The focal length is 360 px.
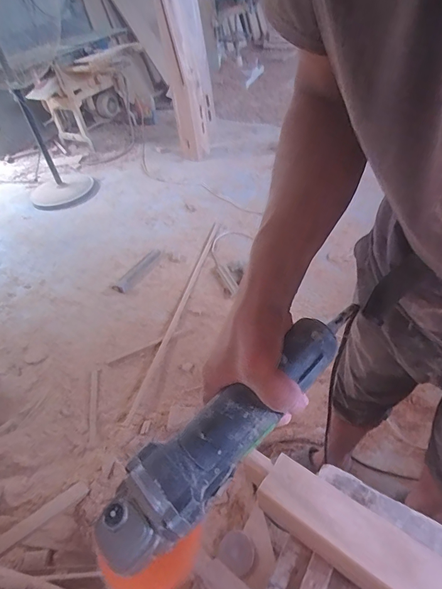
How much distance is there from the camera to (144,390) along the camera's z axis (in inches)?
52.11

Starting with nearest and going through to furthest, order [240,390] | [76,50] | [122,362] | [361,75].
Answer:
[361,75], [240,390], [122,362], [76,50]

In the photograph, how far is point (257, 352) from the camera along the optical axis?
11.62 inches

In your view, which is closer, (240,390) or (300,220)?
(240,390)

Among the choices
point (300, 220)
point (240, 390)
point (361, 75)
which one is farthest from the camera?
point (300, 220)

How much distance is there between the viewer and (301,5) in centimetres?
27.5

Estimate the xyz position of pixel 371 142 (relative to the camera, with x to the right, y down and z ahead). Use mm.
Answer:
(103, -104, 249)

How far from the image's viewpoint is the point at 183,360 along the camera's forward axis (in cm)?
138.6

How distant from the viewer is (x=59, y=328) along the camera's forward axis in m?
1.545

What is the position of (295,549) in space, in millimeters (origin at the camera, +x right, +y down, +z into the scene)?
(77, 264, 375)

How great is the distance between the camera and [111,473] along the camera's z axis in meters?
1.128

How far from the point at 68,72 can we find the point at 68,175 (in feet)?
2.065

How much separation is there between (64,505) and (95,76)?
2.512 metres

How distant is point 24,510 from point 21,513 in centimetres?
1.0

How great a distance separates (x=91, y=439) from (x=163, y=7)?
205.3 centimetres

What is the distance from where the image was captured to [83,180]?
2.292 metres

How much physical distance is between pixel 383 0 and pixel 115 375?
53.12 inches

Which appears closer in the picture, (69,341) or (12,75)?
(69,341)

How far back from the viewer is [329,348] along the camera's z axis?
1.102 feet

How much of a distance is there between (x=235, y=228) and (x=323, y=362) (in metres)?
1.653

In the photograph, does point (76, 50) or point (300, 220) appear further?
point (76, 50)

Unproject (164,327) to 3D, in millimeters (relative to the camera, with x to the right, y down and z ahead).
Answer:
(-235, 137, 1505)

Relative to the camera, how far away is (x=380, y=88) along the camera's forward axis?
221 mm
